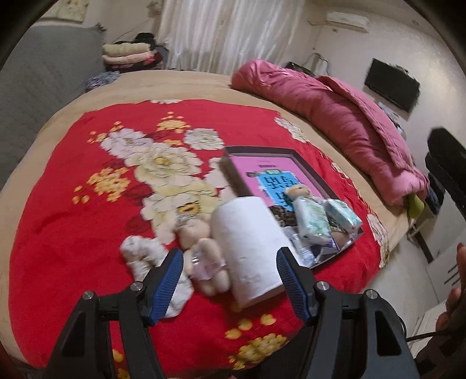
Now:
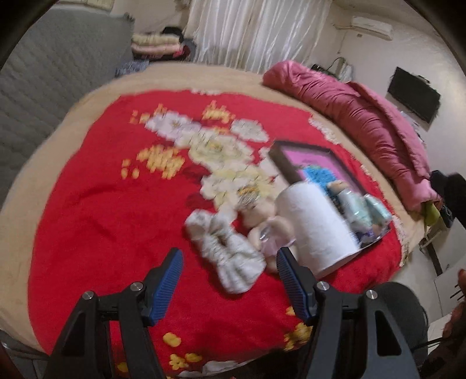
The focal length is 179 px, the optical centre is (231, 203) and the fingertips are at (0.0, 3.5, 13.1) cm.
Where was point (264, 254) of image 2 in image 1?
[191, 280]
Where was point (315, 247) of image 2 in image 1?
[245, 273]
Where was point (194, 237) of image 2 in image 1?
[128, 262]
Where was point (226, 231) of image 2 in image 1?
[155, 256]
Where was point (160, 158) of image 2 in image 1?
[108, 180]
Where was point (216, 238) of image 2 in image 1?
[146, 263]
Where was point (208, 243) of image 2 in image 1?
[138, 268]
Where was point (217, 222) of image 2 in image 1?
[143, 249]
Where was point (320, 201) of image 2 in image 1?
[257, 218]
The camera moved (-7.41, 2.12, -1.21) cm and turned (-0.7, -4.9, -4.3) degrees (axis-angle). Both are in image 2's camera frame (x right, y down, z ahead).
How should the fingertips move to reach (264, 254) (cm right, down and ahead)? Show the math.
In image 1: (191, 280)
Lens distortion: small
With the camera's turn undone = (191, 280) rotated by (0.7, 4.9, 4.3) degrees = (202, 274)
Parallax in x = 202 − 264 = -62 px
Pixels from centre = 202 − 231 = -29 px
Depth = (focal length × move right − pixels from centre × move ahead) ÷ parallax = (179 × (-7.41) − (-29) × (-1.21)) ÷ (-62) = (-1326.39 − 35.09) ÷ (-62) = -1361.48 ÷ (-62) = 22.0 cm
Right of the camera ≈ 4.2 cm
Down from the camera ≈ 6.5 cm
Offset = (right, down, depth) − fingertips = (4.2, 6.5, 22.0) − (0.0, 3.5, 13.1) = (4.2, 3.0, 8.9) cm
Between the fingers? no
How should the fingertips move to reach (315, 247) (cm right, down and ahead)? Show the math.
In image 1: (245, 273)
Lens distortion: too large to triangulate
Depth ≈ 18.6 cm
Right of the camera ≈ 9.8 cm
Down from the camera ≈ 5.0 cm
Offset = (right, down, depth) − fingertips = (9.8, 5.0, 18.6) − (0.0, 3.5, 13.1) = (9.8, 1.5, 5.5) cm
Between the fingers? no
